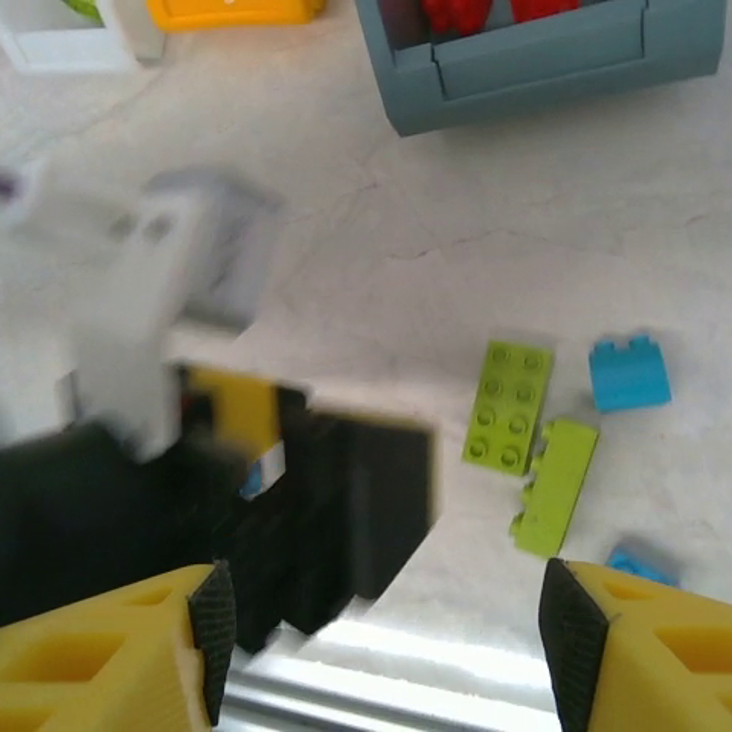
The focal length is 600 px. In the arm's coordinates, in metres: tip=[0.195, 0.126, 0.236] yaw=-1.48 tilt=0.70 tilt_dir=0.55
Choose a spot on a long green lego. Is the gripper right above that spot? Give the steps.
Long green lego: pixel (516, 372)
Where the gripper would land: (534, 504)
Error right in the picture ≈ -0.007 m
Error up in the picture ≈ 0.063 m
Picture right, in the arm's axes = (cos(yaw), sin(yaw)) = (cos(-1.48), sin(-1.48)) = (0.091, -0.996)
Picture up, in the arm's axes = (-sin(yaw), cos(yaw)) = (0.996, 0.091)
Move = error right × picture right + error up × picture up = -0.007 × (0.091, -0.996) + 0.063 × (0.996, 0.091) = (0.062, 0.013) m
New position = tip + move = (0.195, 0.126) + (0.062, 0.013) = (0.257, 0.139) m
Distance to move = √(0.062² + 0.013²) = 0.063 m
Lined up (within 0.02 m)? 0.063 ≥ 0.02, so no
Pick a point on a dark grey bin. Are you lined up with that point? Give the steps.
Dark grey bin: pixel (612, 46)
Where the gripper would land: (534, 504)
Error right in the picture ≈ 0.047 m
Error up in the picture ≈ 0.201 m
Picture right, in the arm's axes = (cos(yaw), sin(yaw)) = (cos(-1.48), sin(-1.48)) = (0.091, -0.996)
Picture up, in the arm's axes = (-sin(yaw), cos(yaw)) = (0.996, 0.091)
Move = error right × picture right + error up × picture up = 0.047 × (0.091, -0.996) + 0.201 × (0.996, 0.091) = (0.204, -0.029) m
New position = tip + move = (0.195, 0.126) + (0.204, -0.029) = (0.399, 0.097) m
Distance to move = √(0.204² + (-0.029)²) = 0.206 m
Lined up (within 0.02 m)? 0.206 ≥ 0.02, so no
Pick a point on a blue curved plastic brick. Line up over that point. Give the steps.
Blue curved plastic brick: pixel (629, 374)
Where the gripper would land: (534, 504)
Error right in the picture ≈ 0.044 m
Error up in the picture ≈ 0.058 m
Picture right, in the arm's axes = (cos(yaw), sin(yaw)) = (cos(-1.48), sin(-1.48)) = (0.091, -0.996)
Picture up, in the arm's axes = (-sin(yaw), cos(yaw)) = (0.996, 0.091)
Move = error right × picture right + error up × picture up = 0.044 × (0.091, -0.996) + 0.058 × (0.996, 0.091) = (0.062, -0.039) m
New position = tip + move = (0.195, 0.126) + (0.062, -0.039) = (0.257, 0.087) m
Distance to move = √(0.062² + (-0.039)²) = 0.073 m
Already lined up (within 0.02 m)? 0.073 ≥ 0.02, so no
